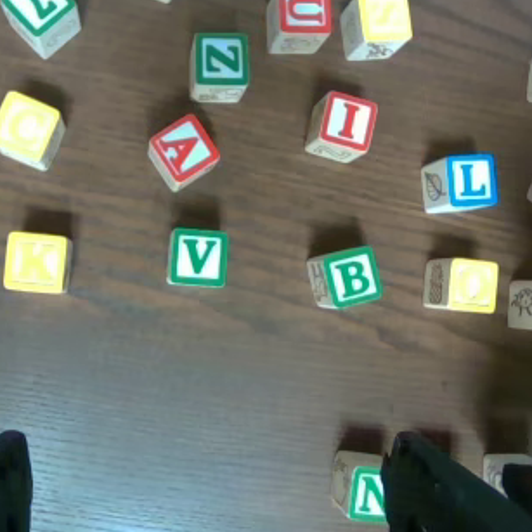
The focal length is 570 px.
[request] Which way would a fan aimed from the wooden block @ x=378, y=12 at the green-faced cube @ x=220, y=49 push the air, right or left as seen by the camera?
[reply] left
[request] Looking from the camera, on which side of the green-faced cube @ x=220, y=49 would you fail to find the wooden block @ x=378, y=12, left or right?
[reply] left
